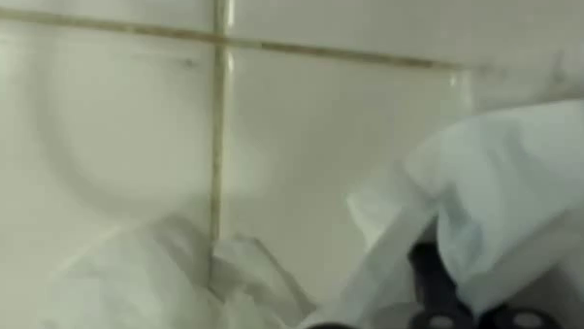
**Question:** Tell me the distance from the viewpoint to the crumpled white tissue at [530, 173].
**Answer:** Depth: 13.7 centimeters.

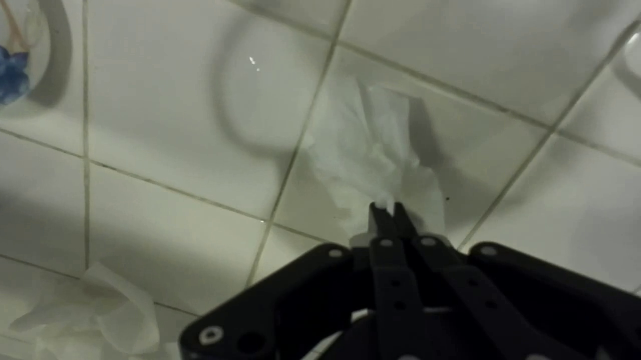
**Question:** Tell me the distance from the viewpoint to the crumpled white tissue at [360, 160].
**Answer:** Depth: 17.8 centimeters.

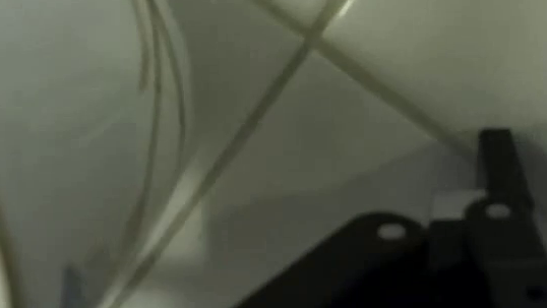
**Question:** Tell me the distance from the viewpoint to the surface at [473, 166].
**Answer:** Depth: 16.8 centimeters.

